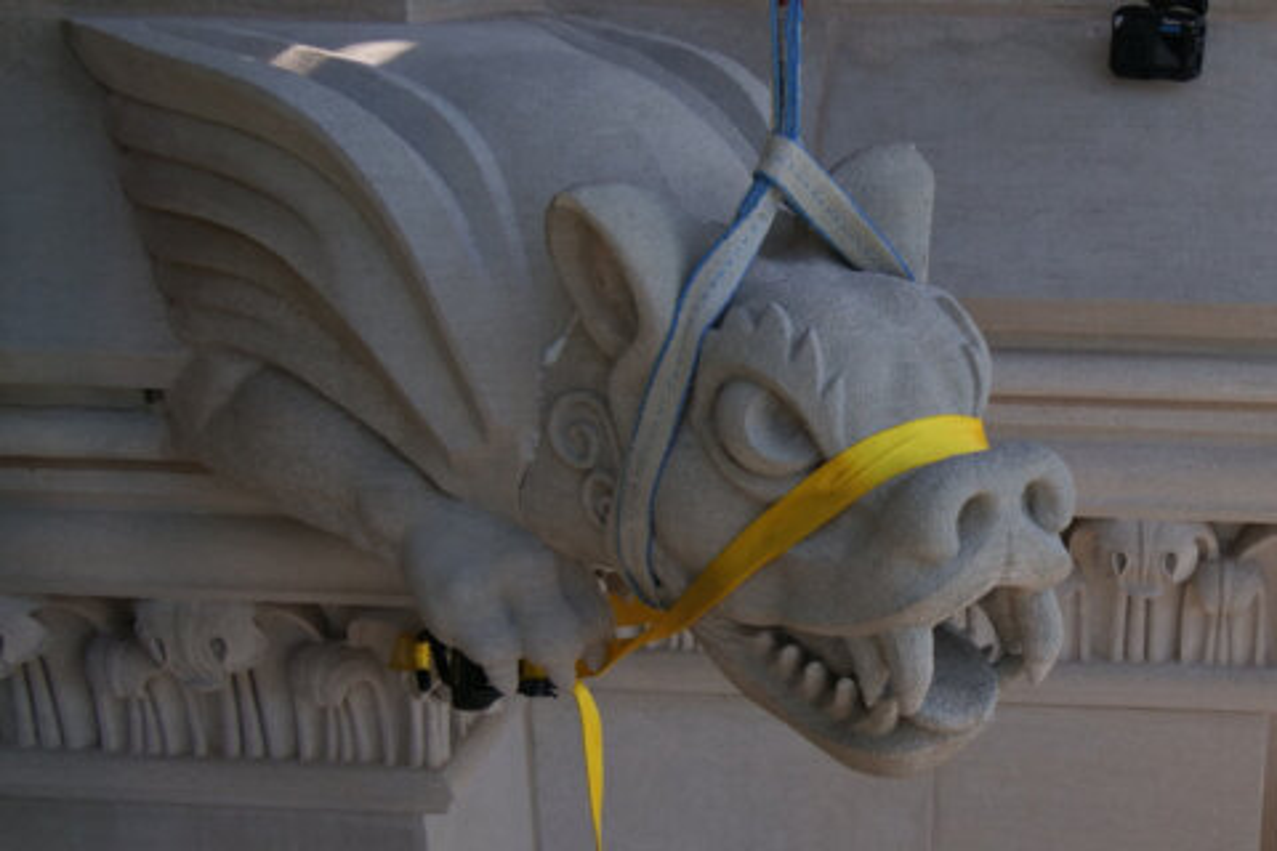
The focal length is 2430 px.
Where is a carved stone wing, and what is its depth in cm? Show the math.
Position in the image: (328, 230)
Opposite edges: (83, 22), (530, 432)
Span in the image = sqrt((530 - 83)^2 + (432 - 22)^2) = 607 px
Actual span ≈ 69.5 cm
Depth = focal length * actual span / span in the image = 2430 * 69.5 / 607 = 278.2 cm
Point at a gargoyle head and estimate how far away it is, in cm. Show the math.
Position in the image: (794, 418)
Opposite edges: (645, 195), (980, 727)
Span in the image = sqrt((980 - 645)^2 + (727 - 195)^2) = 629 px
Actual span ≈ 64.5 cm
Depth = focal length * actual span / span in the image = 2430 * 64.5 / 629 = 249.2 cm
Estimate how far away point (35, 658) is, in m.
3.459
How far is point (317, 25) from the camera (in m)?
3.030
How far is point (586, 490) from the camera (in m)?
2.639
